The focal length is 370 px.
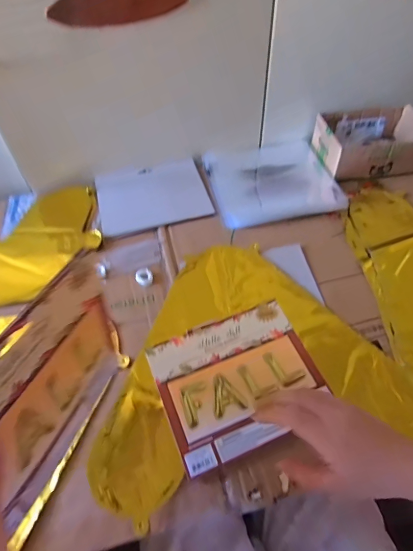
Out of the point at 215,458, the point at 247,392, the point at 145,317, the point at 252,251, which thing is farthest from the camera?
the point at 252,251

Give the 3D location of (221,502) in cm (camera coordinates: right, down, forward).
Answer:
(1.7, 24.6, 39.4)

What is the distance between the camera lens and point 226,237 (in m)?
0.617

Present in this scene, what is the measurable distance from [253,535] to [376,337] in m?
0.366

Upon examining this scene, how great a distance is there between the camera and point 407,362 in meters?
0.479

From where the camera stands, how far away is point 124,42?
2.002 feet

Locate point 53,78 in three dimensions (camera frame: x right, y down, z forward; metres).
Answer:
(-0.252, -0.325, 0.609)

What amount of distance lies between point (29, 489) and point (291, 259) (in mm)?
444

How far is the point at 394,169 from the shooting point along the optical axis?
72.6 centimetres

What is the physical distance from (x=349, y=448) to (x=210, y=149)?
0.587 meters

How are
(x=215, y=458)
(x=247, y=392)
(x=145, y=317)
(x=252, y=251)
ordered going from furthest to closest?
1. (x=252, y=251)
2. (x=145, y=317)
3. (x=247, y=392)
4. (x=215, y=458)

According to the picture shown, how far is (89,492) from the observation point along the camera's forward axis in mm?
398

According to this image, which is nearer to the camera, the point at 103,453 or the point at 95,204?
the point at 103,453

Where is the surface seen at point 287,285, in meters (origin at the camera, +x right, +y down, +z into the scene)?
(0.121, 0.015, 0.548)

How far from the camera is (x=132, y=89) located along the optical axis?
65.4 cm

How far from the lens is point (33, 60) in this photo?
585 millimetres

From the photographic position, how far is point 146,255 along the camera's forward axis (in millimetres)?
601

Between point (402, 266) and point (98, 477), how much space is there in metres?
0.509

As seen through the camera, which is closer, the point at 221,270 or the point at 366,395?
the point at 366,395

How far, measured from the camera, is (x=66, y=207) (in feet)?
2.186

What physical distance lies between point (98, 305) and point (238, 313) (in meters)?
0.221

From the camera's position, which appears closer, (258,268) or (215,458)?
(215,458)

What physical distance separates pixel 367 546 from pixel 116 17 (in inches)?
31.94
